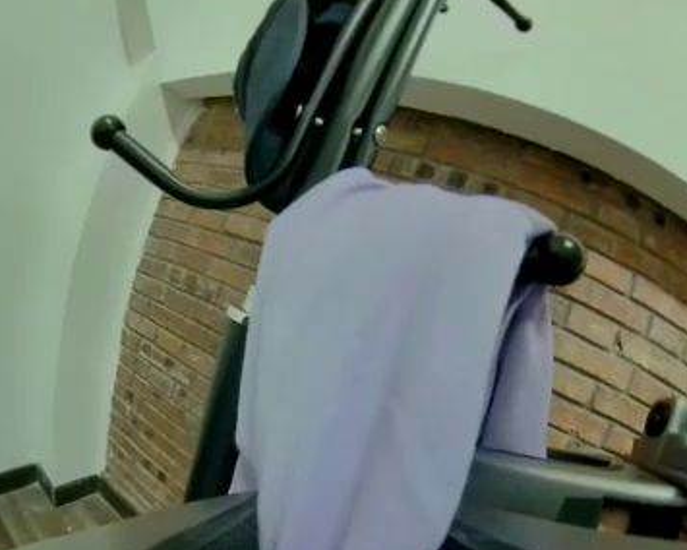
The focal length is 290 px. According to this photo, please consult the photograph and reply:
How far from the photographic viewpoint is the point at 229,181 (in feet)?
2.450

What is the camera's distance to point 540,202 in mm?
531

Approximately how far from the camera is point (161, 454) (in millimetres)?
642

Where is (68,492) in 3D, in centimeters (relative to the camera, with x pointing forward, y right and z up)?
(56.9, -96.0, -68.0)

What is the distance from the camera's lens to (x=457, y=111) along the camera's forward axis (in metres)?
0.542

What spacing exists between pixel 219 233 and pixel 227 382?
2.045 ft

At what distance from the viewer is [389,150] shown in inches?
25.06

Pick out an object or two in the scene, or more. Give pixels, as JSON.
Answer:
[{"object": "garment", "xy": [370, 382]}]

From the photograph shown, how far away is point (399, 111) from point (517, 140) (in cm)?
25.5

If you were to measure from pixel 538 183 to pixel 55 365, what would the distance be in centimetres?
126.2

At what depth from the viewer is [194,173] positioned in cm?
79.3

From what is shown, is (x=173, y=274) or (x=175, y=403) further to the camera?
(x=173, y=274)

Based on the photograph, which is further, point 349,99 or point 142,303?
point 142,303

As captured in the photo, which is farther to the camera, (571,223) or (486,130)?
(486,130)

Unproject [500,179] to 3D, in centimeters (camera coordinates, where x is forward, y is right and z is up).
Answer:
(56.1, 30.8, 20.1)

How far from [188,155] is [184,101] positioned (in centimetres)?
17.8

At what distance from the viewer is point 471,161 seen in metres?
0.584

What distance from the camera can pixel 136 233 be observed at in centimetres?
77.2
